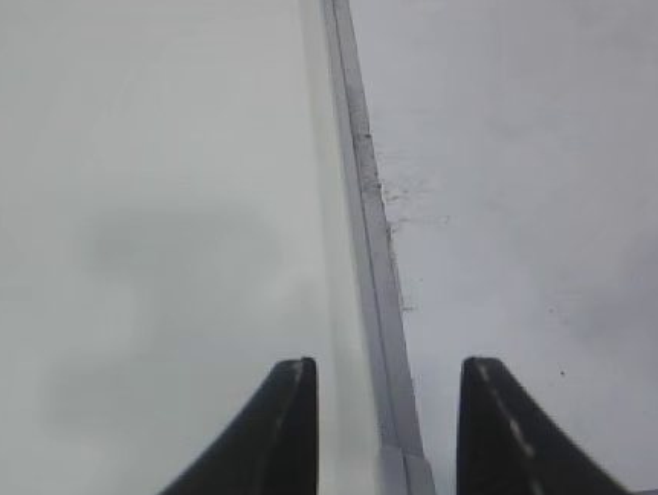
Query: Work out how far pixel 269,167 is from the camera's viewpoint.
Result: About 42.0 centimetres.
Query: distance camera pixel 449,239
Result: About 38.0 centimetres.
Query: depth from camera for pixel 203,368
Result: About 34.9 centimetres.
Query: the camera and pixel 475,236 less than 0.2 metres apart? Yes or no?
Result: No.
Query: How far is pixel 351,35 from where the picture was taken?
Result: About 47.9 centimetres.
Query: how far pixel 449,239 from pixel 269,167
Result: About 11.0 centimetres.
